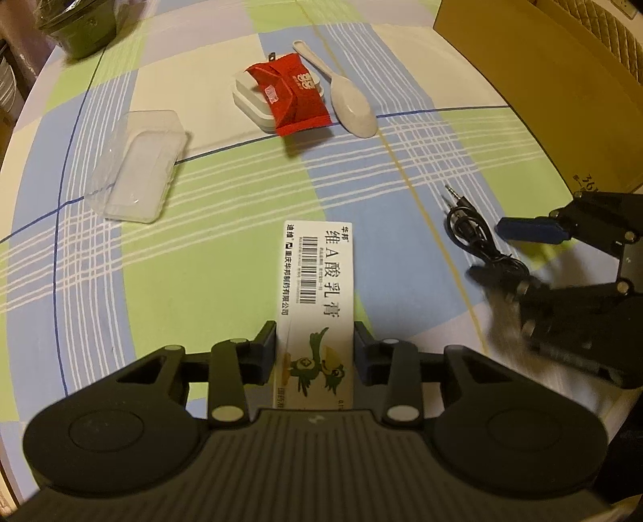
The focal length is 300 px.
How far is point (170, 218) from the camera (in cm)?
19.3
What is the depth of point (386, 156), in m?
0.22
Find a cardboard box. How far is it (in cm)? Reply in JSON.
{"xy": [542, 92], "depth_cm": 21.2}
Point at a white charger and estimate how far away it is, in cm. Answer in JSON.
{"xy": [251, 100], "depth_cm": 21.1}
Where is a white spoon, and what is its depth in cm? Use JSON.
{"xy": [349, 102], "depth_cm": 22.1}
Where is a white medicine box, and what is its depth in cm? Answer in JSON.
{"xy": [319, 281], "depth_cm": 15.2}
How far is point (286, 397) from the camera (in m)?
0.13
